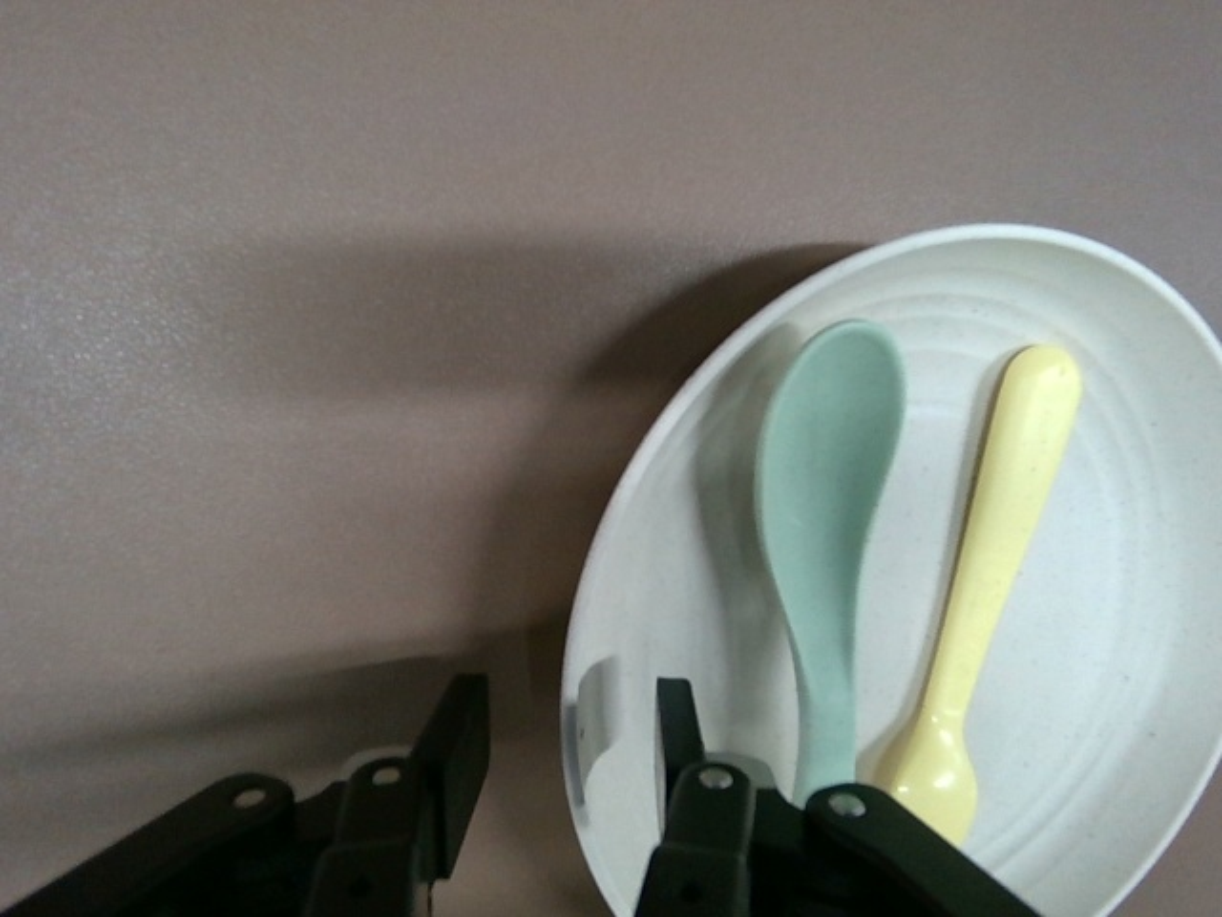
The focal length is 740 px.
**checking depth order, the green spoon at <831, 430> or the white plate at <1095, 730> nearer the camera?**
Going with the green spoon.

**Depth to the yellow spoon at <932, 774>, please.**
Somewhere near 196 mm.

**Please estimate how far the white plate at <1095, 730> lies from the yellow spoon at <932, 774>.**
roughly 62 mm

